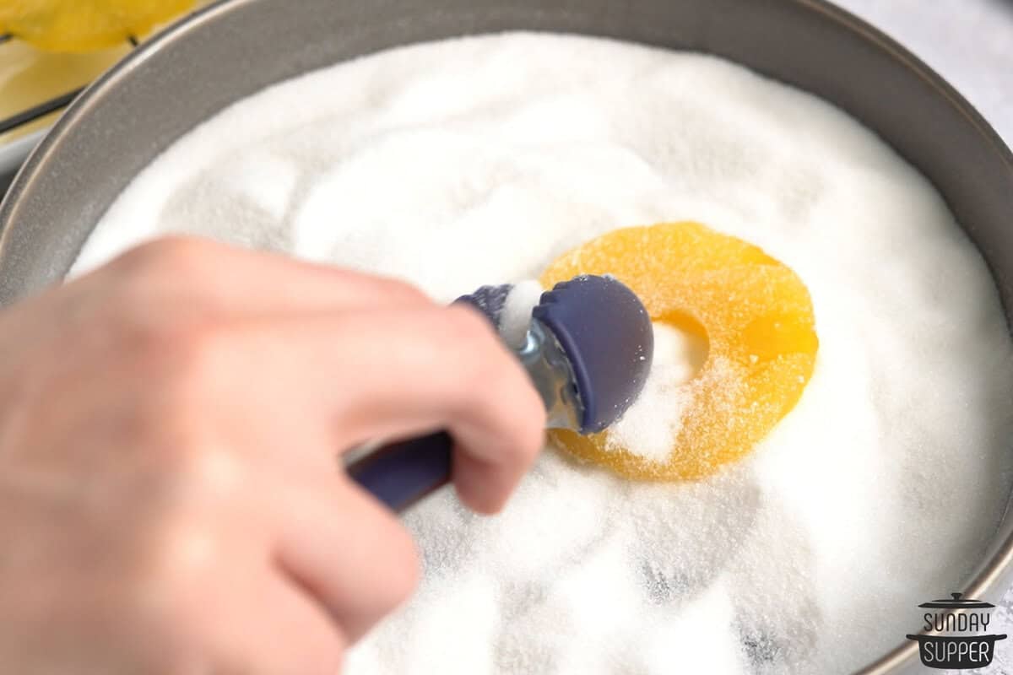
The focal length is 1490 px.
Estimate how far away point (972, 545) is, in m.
0.423
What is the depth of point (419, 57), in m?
0.566
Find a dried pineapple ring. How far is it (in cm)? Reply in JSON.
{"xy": [731, 330], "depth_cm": 44.9}
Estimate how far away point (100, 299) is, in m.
0.299
